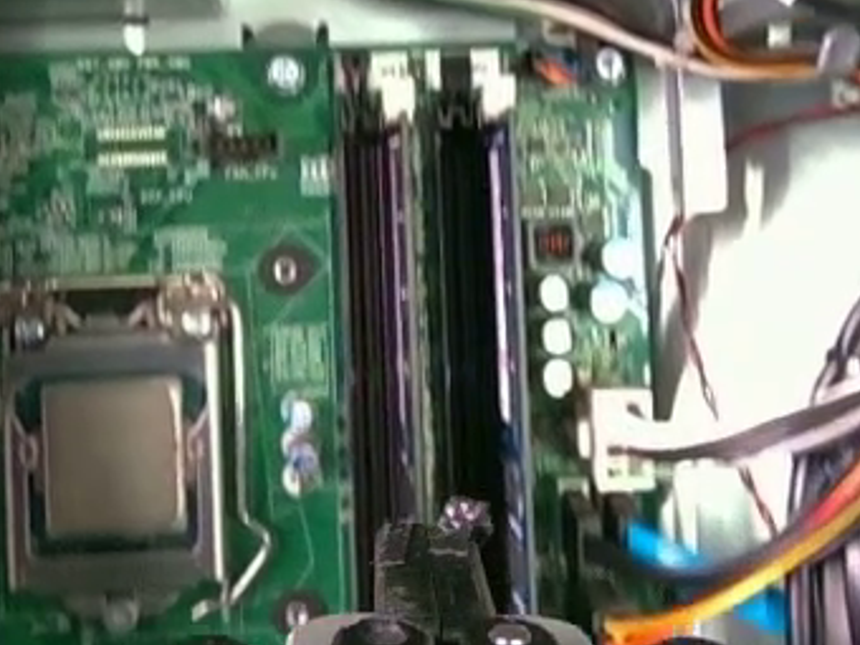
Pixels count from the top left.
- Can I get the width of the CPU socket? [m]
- The CPU socket: about 0.05 meters.
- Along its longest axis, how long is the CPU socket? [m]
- 0.07 meters, roughly.
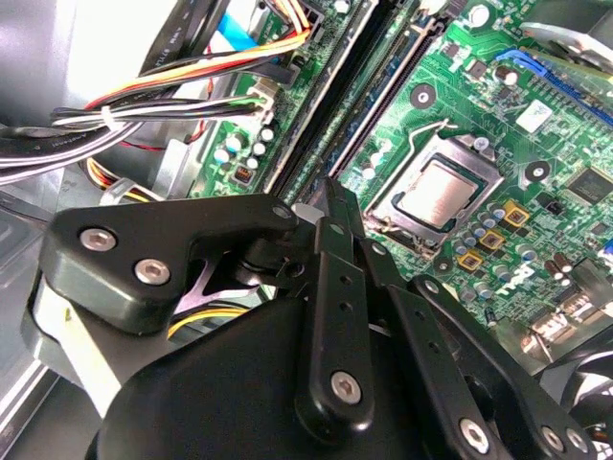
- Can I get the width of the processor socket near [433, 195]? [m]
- The processor socket near [433, 195]: about 0.07 meters.
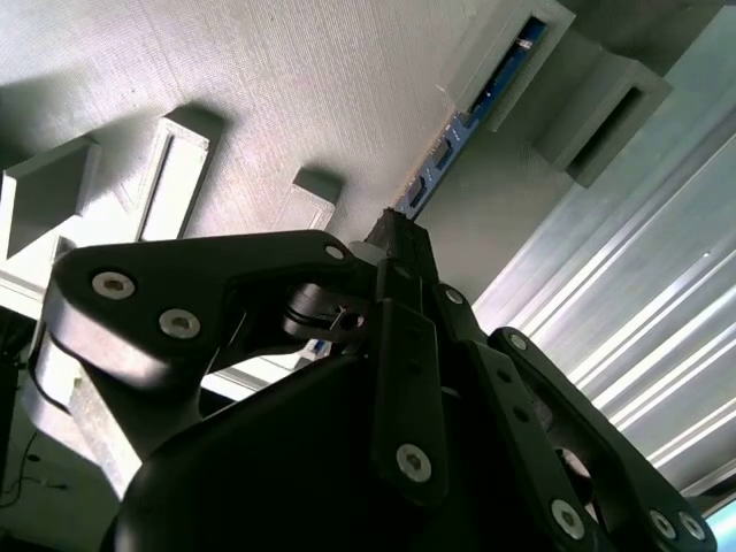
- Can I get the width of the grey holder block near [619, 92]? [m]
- The grey holder block near [619, 92]: about 0.02 meters.
